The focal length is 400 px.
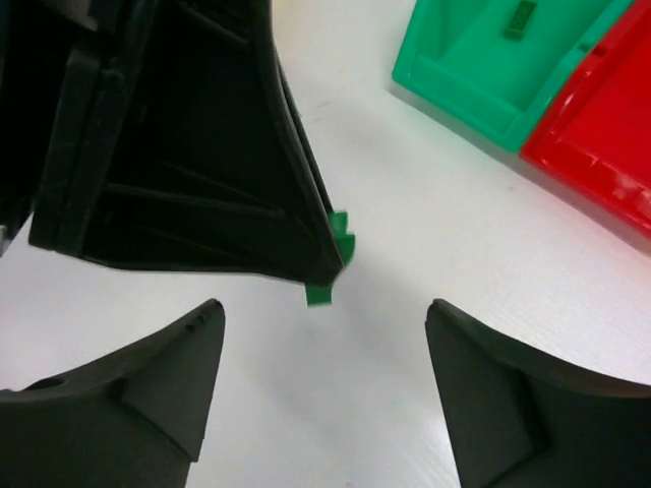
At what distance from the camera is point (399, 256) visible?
0.316m

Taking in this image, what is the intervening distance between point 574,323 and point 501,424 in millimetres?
235

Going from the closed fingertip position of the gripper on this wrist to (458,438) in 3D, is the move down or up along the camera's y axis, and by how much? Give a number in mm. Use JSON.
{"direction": "down", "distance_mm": 31}

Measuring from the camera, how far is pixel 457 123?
1.100 feet

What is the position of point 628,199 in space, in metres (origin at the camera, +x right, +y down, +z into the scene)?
(0.195, -0.031, 0.259)

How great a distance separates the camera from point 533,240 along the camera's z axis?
297 millimetres

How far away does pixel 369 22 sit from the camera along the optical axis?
1.255 ft

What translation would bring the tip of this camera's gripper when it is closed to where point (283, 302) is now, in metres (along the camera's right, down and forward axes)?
(-0.037, 0.022, 0.179)

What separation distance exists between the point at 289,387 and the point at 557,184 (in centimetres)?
25.9

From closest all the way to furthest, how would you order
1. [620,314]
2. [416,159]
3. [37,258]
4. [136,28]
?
[136,28] < [620,314] < [416,159] < [37,258]

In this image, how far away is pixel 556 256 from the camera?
290 mm

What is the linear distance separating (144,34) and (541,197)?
30.5 centimetres

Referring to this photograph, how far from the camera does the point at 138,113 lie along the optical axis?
9.1 centimetres

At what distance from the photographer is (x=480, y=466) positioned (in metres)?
0.096

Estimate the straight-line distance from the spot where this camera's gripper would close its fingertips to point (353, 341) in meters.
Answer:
0.167

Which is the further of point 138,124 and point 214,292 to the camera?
point 214,292

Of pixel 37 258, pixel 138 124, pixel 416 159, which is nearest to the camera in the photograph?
pixel 138 124

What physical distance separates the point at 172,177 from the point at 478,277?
25.3 centimetres

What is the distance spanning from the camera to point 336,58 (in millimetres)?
380

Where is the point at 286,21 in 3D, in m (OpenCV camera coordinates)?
(-0.045, -0.230, 0.406)

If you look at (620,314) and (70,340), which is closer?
(620,314)

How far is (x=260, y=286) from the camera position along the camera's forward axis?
33.6 cm

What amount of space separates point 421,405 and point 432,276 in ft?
0.310

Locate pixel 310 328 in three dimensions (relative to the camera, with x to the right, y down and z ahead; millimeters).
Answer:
(-16, 65, 317)

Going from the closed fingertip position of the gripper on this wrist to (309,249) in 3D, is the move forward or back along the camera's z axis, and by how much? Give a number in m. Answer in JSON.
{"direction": "back", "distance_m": 0.023}

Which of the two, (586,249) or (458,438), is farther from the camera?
(586,249)

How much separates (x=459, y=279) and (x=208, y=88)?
253mm
